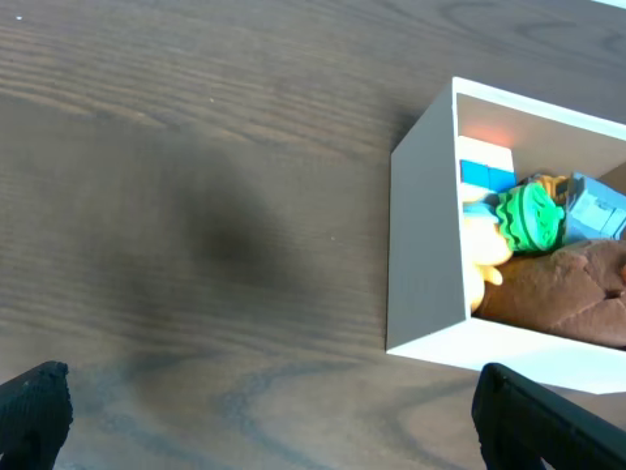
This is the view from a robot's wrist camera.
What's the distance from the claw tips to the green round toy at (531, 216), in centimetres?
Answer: 28.9 centimetres
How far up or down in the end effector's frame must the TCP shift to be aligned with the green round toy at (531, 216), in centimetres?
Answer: down 4.9 centimetres
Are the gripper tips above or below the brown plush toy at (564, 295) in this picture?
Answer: below
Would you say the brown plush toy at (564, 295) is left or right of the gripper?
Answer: right
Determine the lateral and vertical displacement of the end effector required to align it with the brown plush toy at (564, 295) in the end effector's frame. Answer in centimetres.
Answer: right 18.8 centimetres, down 7.8 centimetres
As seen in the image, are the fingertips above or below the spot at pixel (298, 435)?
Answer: above
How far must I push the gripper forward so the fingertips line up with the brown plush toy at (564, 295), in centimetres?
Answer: 15.1 centimetres
